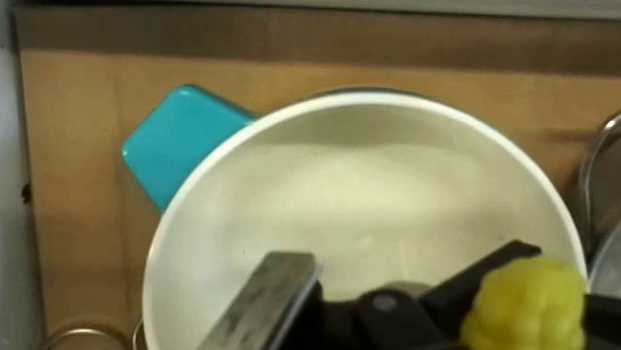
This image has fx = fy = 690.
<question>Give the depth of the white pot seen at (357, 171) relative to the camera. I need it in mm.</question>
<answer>246mm</answer>
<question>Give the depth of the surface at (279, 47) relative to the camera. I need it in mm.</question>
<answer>243mm</answer>
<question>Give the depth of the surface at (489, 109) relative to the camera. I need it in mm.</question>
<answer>240mm</answer>
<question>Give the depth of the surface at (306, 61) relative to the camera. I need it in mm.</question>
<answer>243mm</answer>
